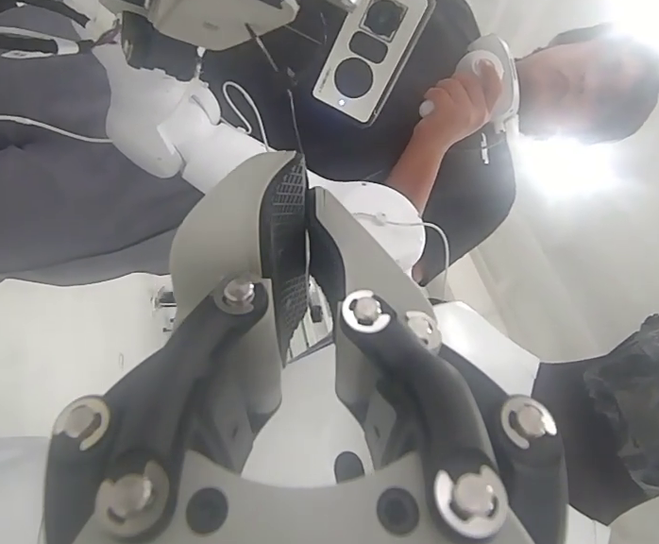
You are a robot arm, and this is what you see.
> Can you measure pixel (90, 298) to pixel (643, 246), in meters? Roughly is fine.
4.79 meters
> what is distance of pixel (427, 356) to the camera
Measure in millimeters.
85 millimeters
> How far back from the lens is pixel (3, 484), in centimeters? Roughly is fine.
42 centimeters
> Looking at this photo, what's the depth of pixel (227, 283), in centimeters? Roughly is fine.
10 centimeters
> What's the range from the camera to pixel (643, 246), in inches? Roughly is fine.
169 inches
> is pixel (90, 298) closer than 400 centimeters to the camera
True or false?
true
